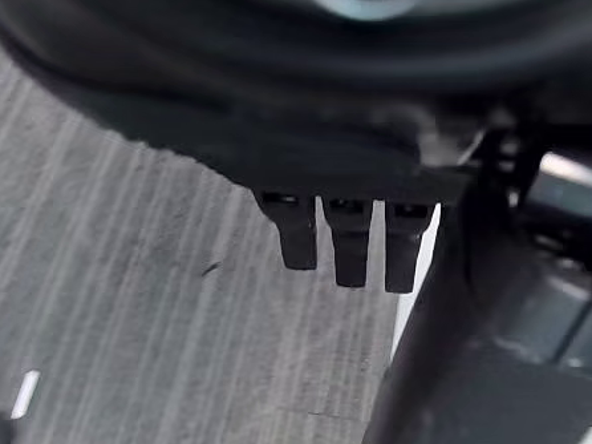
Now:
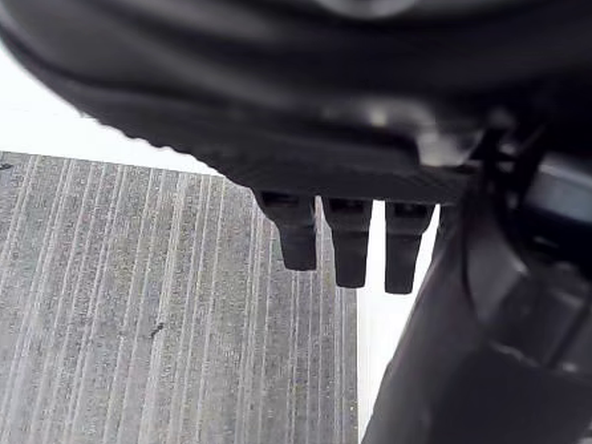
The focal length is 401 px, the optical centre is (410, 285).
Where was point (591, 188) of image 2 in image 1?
moved
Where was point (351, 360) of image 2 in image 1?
[387, 342]
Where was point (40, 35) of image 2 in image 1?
on the gripper
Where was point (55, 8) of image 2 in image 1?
on the gripper
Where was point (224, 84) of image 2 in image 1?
on the gripper
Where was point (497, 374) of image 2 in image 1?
on the gripper
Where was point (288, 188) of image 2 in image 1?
on the gripper
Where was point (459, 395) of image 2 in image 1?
on the gripper
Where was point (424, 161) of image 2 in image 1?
on the gripper
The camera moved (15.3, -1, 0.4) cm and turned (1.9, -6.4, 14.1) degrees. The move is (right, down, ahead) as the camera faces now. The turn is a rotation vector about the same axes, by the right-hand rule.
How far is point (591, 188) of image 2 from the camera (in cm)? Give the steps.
Same point in image 1: it moved, so can't triangulate
Depth ~ 5.0 cm
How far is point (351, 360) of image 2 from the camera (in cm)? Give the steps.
Same point in image 1: (387, 342)
Lens distortion: small
Without the rotation = (387, 342) rotated by (-1.9, 6.4, -14.1) degrees = (448, 354)
Parallax in x = 448 - 351 = 97 px
Pixels from centre = 448 - 410 = 38 px
Depth = (focal length * move right - pixels from centre * move ahead) / parallax = (401 * 15.3 - 38 * 0.4) / 97 = (6135.3 - 15.2) / 97 = 6120.1 / 97 = 63.1 cm
